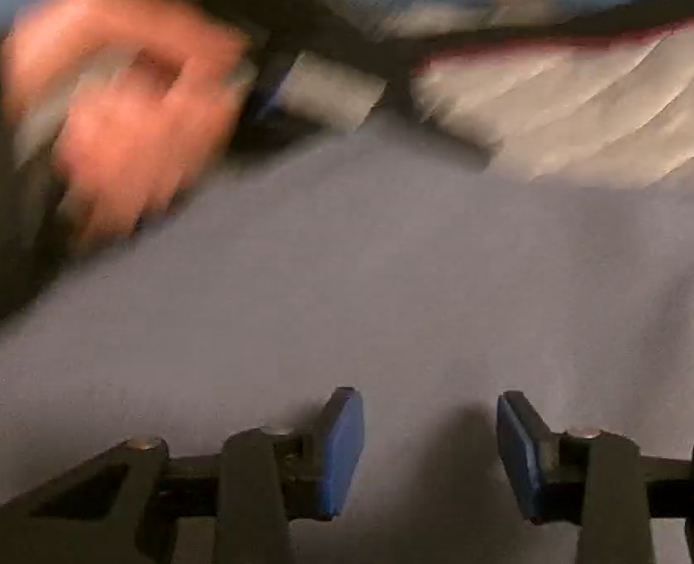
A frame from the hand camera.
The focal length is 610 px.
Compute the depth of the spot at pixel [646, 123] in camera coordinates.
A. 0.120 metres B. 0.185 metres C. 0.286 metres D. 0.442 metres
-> C
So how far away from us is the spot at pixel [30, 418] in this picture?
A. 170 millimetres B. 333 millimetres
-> A
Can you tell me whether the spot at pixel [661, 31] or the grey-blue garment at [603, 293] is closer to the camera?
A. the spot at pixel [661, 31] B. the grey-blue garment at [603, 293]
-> B
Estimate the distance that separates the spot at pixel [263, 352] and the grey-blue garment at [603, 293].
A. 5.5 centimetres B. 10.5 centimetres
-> B
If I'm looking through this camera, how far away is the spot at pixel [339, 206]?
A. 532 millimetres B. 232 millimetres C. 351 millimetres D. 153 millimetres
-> B
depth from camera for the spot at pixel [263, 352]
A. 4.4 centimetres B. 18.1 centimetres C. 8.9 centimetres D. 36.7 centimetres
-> B
